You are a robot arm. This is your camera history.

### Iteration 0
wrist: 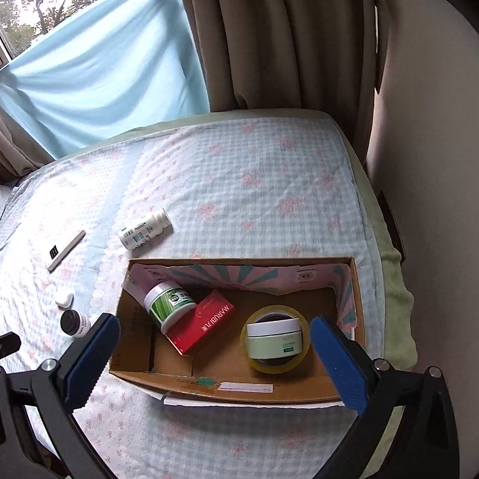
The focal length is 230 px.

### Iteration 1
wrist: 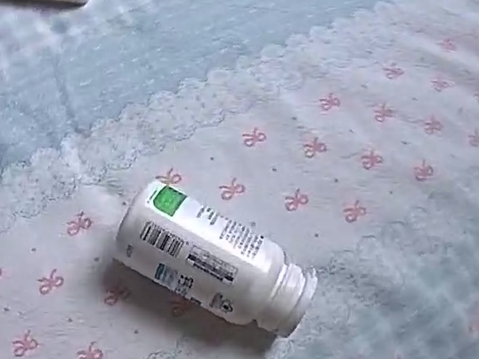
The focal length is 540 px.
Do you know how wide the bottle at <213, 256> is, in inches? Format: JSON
{"value_in": 1.9}

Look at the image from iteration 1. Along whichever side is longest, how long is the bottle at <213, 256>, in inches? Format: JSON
{"value_in": 4.2}

